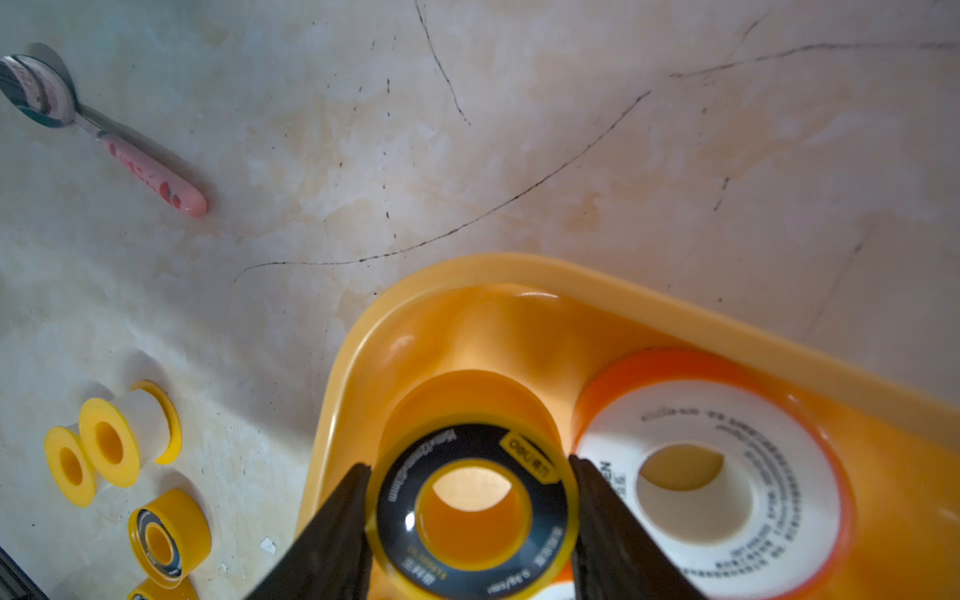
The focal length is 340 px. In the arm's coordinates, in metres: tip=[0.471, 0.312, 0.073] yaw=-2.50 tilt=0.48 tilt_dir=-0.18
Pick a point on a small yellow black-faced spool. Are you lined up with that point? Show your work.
Small yellow black-faced spool: at (471, 419)
Going straight down, the gripper lands at: (514, 403)
Error right in the picture ≈ 0.005 m, ignoring height (the point only appears left of the landing spot because of the viewpoint)
Error up in the picture ≈ 0.026 m, ignoring height (the point only appears below the landing spot because of the viewpoint)
Picture right, in the arm's axes = (cos(yaw), sin(yaw)) = (cos(-2.50), sin(-2.50)) = (-0.801, -0.598)
Picture up, in the arm's axes = (-sin(yaw), cos(yaw)) = (0.598, -0.801)
Move = error right · picture right + error up · picture up = 0.005 · (-0.801, -0.598) + 0.026 · (0.598, -0.801) = (0.012, -0.024) m
New position = tip + move = (0.471, 0.312) + (0.012, -0.024) = (0.483, 0.288) m
Distance to move = √(0.012² + (-0.024)²) = 0.027 m
Lined up (within 0.02 m)? 0.027 ≥ 0.02, so no
